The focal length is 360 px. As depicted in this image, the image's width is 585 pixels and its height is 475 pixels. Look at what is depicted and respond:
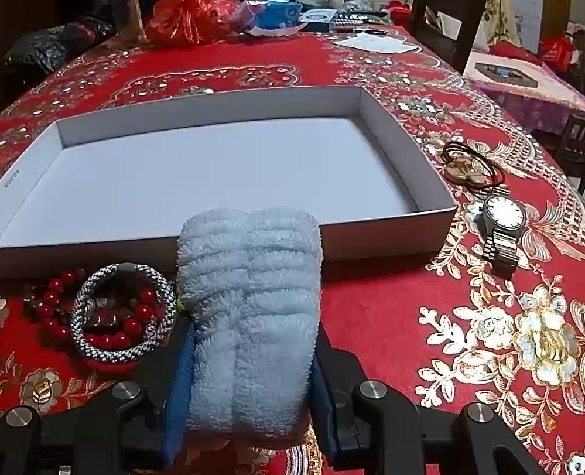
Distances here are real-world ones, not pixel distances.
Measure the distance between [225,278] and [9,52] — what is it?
1080 millimetres

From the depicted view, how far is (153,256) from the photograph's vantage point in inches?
7.31

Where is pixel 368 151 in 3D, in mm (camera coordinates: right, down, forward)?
(68, -75, 310)

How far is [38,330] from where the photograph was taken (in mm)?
170

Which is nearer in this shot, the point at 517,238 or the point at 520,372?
the point at 520,372

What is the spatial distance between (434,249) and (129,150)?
0.28 metres

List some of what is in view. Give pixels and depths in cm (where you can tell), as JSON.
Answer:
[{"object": "pale blue fluffy hair band", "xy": [250, 312]}, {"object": "pendant", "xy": [469, 166], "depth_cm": 29.0}, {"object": "wristwatch", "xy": [502, 227], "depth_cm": 22.1}]

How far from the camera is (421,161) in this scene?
24.5cm

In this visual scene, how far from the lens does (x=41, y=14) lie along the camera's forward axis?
0.95 metres

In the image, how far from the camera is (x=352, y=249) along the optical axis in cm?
19.8

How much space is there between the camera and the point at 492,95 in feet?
4.85

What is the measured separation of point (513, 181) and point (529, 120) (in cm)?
170.2

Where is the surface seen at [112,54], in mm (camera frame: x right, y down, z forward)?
(-420, -446, 711)

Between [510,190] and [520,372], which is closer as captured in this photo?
[520,372]

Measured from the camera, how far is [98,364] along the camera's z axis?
15.9cm

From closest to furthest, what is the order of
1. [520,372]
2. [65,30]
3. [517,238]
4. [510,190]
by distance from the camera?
1. [520,372]
2. [517,238]
3. [510,190]
4. [65,30]

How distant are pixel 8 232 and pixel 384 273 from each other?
291mm

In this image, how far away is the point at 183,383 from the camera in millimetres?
85
